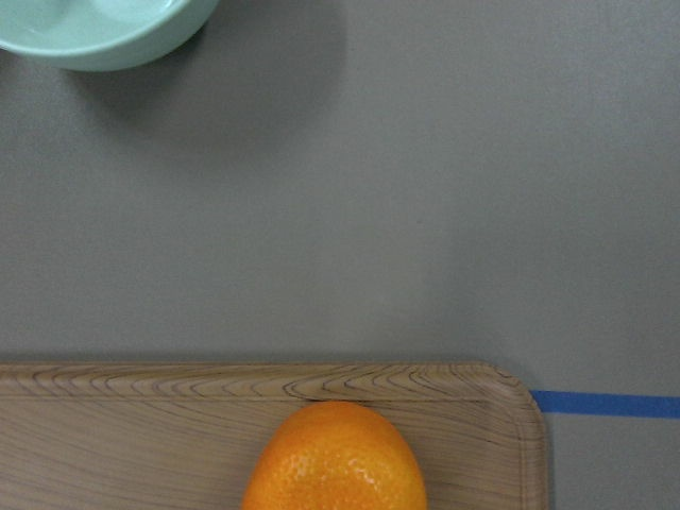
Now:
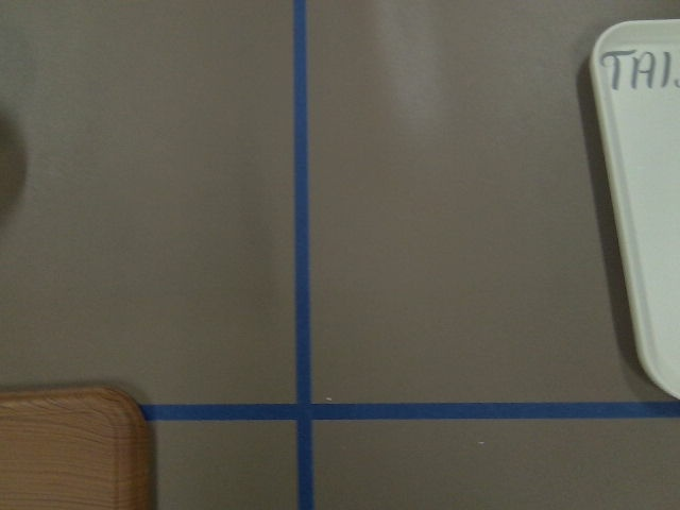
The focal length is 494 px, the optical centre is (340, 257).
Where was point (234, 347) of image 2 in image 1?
[660, 319]
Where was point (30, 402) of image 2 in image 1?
[390, 382]
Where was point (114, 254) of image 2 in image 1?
[481, 175]
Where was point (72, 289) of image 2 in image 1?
[423, 222]
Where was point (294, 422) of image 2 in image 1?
out of view
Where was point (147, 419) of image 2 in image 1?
[542, 410]
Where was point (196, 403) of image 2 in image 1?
[608, 392]
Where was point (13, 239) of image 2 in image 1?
[328, 143]
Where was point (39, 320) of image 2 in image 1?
[377, 264]
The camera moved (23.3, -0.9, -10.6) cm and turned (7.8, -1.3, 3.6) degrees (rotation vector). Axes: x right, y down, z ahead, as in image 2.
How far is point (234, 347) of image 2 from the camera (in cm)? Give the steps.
In image 1: (660, 319)
Lens distortion: small
With the camera's turn undone = (660, 319) rotated by (-7.8, 1.3, -3.6) degrees = (690, 369)
Disparity in x = 690 - 234 = 456 px
Pixels from centre = 690 - 340 = 350 px
Depth = (focal length * move right - pixels from centre * move ahead) / disparity = (494 * 23.3 - 350 * (-10.6)) / 456 = (11510.2 - (-3710)) / 456 = 15220.2 / 456 = 33.4 cm
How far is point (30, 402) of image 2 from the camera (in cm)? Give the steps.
In image 1: (390, 382)
Lens distortion: small
With the camera's turn undone = (390, 382) rotated by (-7.8, 1.3, -3.6) degrees = (414, 453)
Disparity in x = 414 - 30 = 384 px
Pixels from centre = 414 - 340 = 74 px
Depth = (focal length * move right - pixels from centre * move ahead) / disparity = (494 * 23.3 - 74 * (-10.6)) / 384 = (11510.2 - (-784.4)) / 384 = 12294.6 / 384 = 32.0 cm
